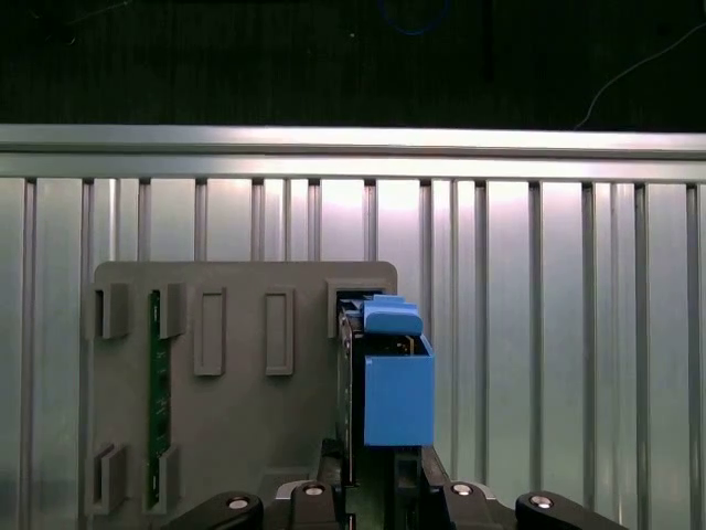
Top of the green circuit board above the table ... 1.1 inches.
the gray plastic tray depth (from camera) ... 11.6 inches.
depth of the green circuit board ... 10.9 inches.
